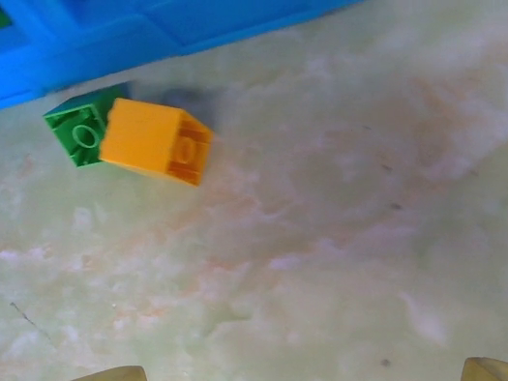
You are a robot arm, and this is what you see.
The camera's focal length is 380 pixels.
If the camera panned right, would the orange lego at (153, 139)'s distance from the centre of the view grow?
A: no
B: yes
B
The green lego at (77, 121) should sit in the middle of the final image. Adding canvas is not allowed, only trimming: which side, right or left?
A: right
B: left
A
